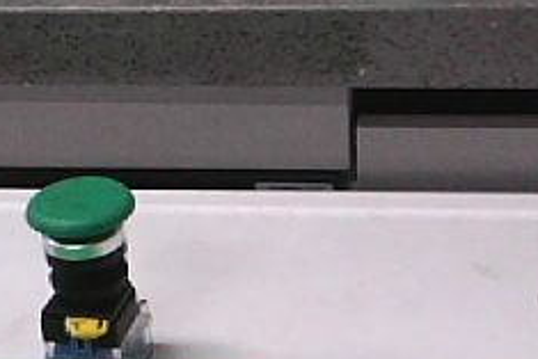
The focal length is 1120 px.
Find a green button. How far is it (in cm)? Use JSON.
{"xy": [78, 209], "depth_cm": 39.4}
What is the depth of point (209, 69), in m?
0.530
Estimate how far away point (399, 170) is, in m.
0.561
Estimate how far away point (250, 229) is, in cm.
52.9
